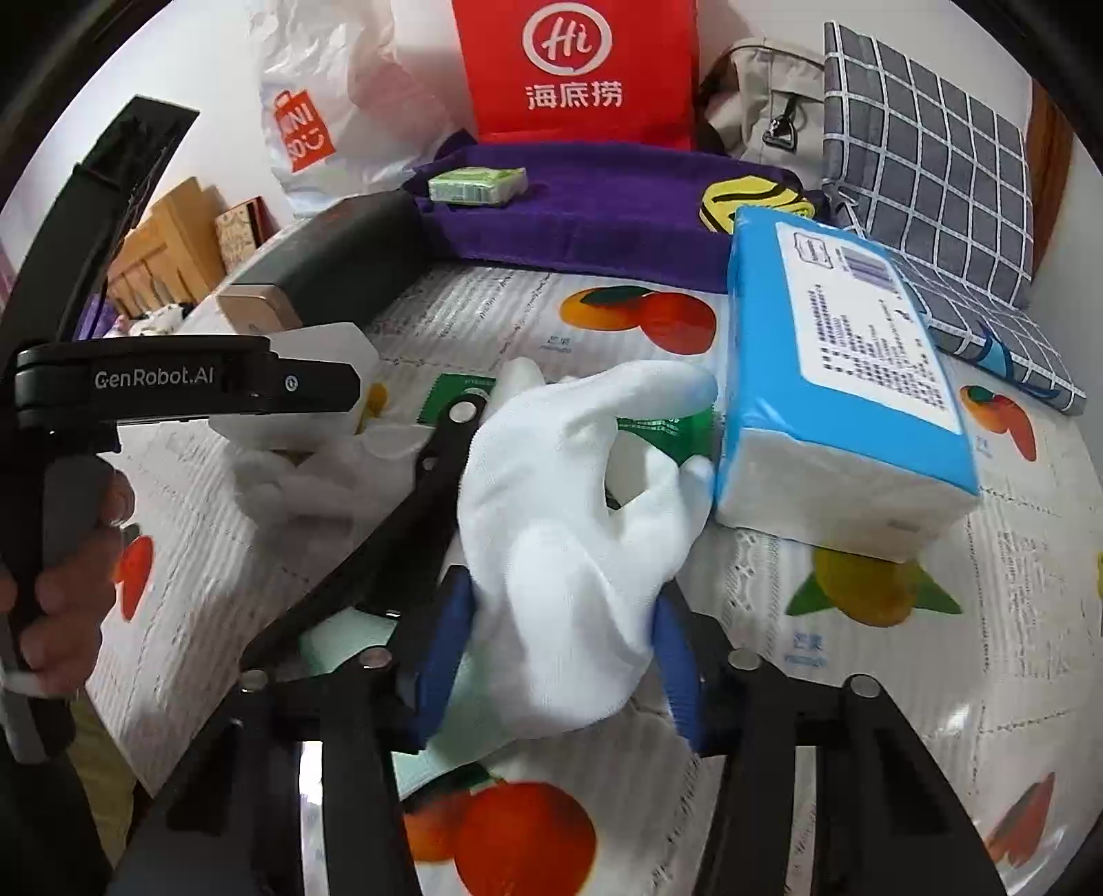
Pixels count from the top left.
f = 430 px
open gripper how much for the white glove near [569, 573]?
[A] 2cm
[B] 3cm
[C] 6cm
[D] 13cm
C

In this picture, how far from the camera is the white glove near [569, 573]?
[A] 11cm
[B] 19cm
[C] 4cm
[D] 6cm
A

